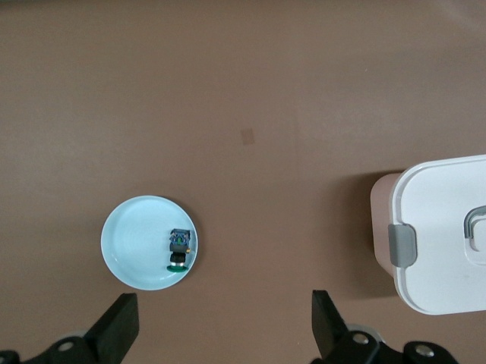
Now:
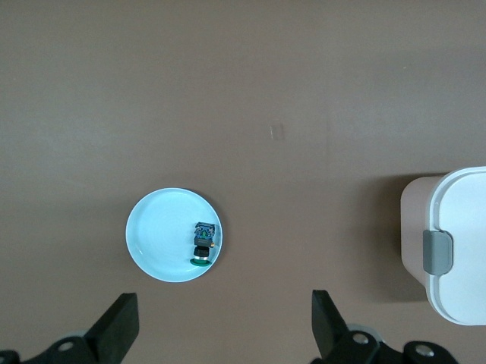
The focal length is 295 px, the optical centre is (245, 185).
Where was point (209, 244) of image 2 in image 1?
[184, 250]
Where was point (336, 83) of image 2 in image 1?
[301, 86]
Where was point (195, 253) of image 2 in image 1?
[171, 260]
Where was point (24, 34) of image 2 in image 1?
out of view
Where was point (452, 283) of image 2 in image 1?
[418, 275]
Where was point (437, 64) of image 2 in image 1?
[397, 66]
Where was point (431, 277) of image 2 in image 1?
[398, 269]
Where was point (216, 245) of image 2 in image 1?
[192, 250]
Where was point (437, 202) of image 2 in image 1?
[399, 197]
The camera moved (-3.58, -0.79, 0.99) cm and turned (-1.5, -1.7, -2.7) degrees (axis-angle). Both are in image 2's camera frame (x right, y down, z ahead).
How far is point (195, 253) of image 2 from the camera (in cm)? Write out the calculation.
Match in image 1: (171, 260)
Lens distortion: small
Without the rotation = (171, 260) rotated by (1.5, 1.7, 2.7) degrees = (177, 248)
Disparity in x = 177 - 195 = -18 px
Pixels from centre = 177 - 245 = -68 px
Depth = (focal length × move right - pixels from centre × move ahead) / disparity = (295 × (-3.58) - (-68) × 0.99) / (-18) = (-1056.1 - (-67.32)) / (-18) = -988.78 / (-18) = 54.9 cm
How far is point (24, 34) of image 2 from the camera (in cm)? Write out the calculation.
Match in image 1: out of view, so can't triangulate
Depth by eye ≈ 54.6 cm
